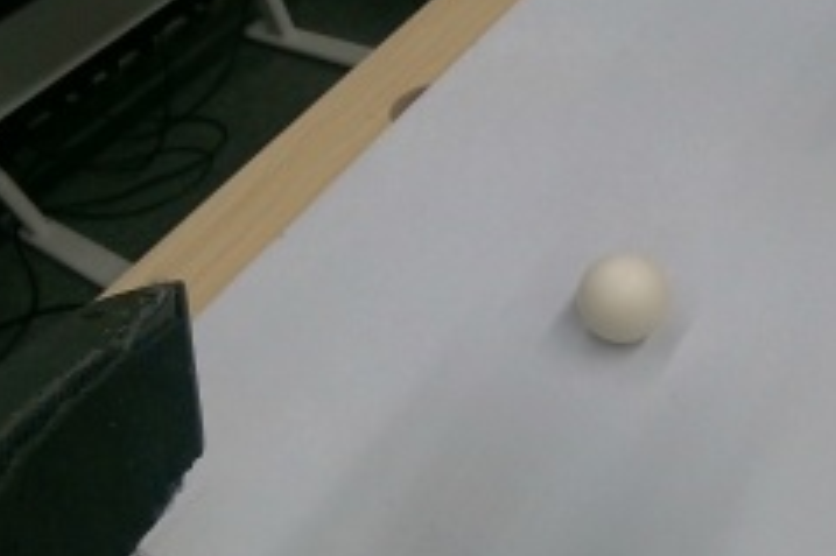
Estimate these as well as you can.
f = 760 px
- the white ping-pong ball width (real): 40 millimetres.
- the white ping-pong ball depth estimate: 330 millimetres.
